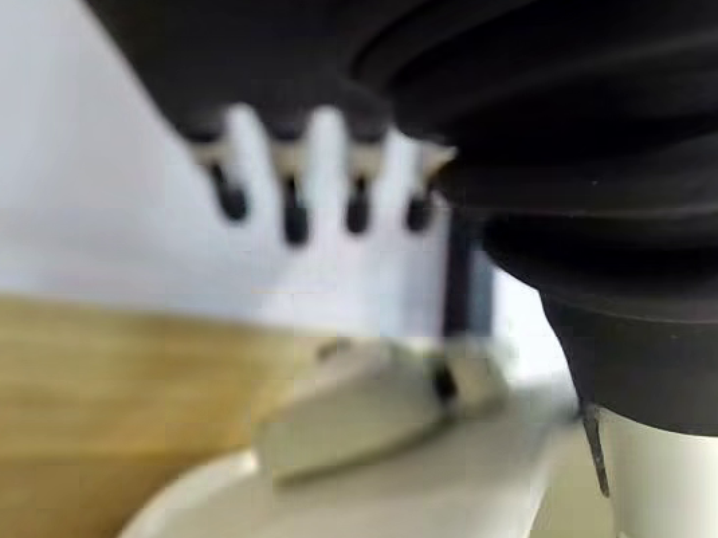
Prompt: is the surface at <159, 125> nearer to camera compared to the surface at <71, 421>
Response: no

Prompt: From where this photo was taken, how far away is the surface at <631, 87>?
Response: Its depth is about 5.2 cm.

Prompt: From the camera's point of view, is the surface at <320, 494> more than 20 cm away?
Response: no

